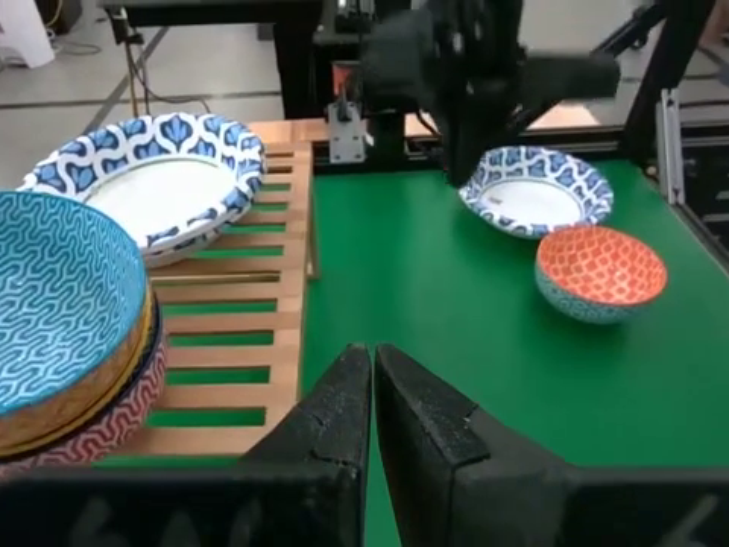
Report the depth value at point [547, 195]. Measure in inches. 26.8in.
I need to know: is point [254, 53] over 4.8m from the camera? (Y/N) N.
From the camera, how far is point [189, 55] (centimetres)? 330.7cm.
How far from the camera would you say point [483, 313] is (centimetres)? 53.8cm.
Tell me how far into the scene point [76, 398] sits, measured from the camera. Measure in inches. 6.9in.
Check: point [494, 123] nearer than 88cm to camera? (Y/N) Y.
